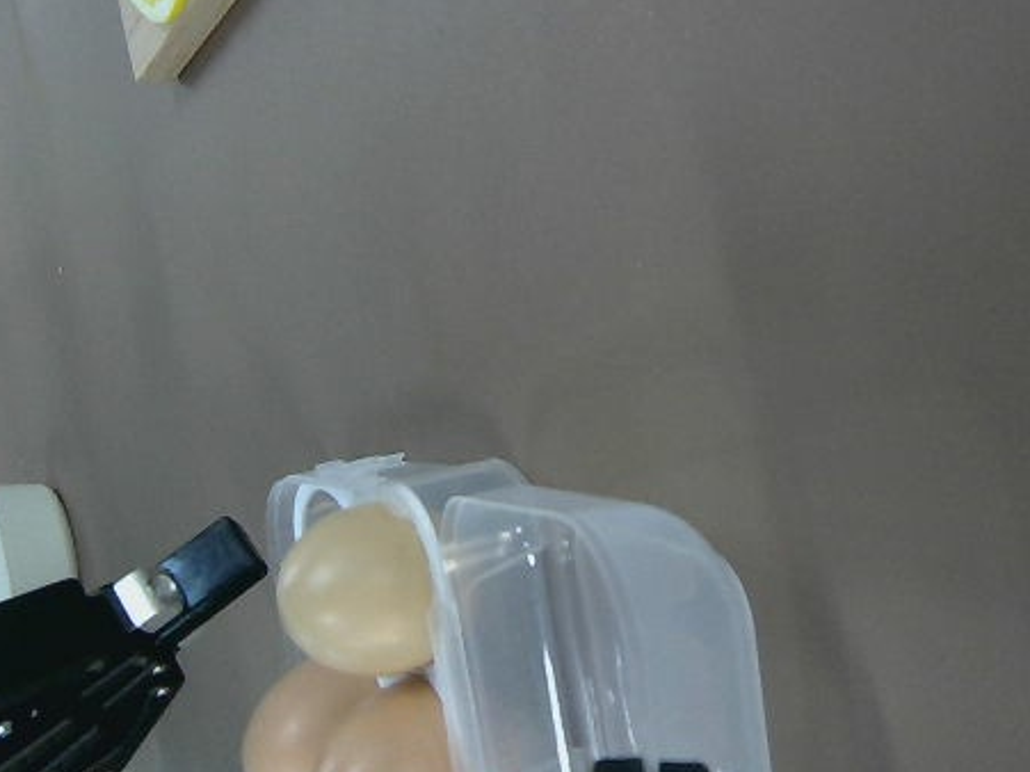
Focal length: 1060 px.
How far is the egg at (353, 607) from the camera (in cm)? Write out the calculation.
Real span ≈ 3.7 cm
Opposite edges: (353, 508), (353, 672)
Apparent span = 672 - 508 = 164 px
Depth = focal length × real span / apparent span = 1060 × 3.7 / 164 = 23.9 cm
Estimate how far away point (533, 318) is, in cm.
27.2
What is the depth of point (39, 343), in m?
0.767
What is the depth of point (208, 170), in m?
0.445
